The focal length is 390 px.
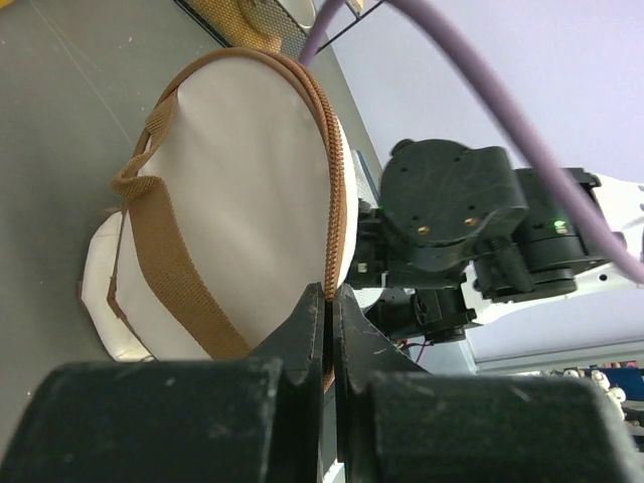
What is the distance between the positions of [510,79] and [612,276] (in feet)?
1.419

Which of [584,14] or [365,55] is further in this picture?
[365,55]

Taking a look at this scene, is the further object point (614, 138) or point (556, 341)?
point (556, 341)

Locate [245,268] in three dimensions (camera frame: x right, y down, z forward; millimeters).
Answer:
(-31, 10, 150)

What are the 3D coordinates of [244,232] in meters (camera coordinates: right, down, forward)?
(-0.032, -0.004, 0.150)

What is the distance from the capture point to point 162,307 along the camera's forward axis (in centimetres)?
17.3

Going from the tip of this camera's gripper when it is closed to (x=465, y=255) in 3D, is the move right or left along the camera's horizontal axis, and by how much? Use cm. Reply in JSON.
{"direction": "right", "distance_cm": 7.3}

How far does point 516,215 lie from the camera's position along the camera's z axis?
7.52 inches

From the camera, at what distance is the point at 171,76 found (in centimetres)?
41.8

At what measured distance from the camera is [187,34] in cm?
45.7

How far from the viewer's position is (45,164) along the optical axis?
0.955ft

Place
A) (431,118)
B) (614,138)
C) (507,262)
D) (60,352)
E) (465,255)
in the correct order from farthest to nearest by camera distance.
(431,118) → (614,138) → (60,352) → (507,262) → (465,255)

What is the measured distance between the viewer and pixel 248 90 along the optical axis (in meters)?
0.147

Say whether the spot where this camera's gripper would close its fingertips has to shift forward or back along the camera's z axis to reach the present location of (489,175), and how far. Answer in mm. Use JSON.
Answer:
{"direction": "forward", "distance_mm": 37}

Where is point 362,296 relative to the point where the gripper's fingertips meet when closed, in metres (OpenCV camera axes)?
(0.042, 0.046, 0.328)

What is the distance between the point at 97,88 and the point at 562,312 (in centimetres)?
83.5

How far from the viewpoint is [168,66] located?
418 millimetres

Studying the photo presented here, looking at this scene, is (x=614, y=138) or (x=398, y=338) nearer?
(x=398, y=338)

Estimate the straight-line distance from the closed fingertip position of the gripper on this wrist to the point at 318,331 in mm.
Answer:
53

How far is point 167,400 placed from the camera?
0.105 feet

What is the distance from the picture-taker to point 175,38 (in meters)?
0.440

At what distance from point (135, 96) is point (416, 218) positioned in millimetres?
321

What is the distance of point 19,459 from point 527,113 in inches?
31.38

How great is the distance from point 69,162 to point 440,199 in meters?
0.285

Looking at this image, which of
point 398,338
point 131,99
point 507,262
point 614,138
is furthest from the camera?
point 614,138

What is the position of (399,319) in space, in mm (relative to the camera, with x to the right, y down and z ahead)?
(103, 109, 557)

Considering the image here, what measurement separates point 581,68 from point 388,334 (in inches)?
20.90
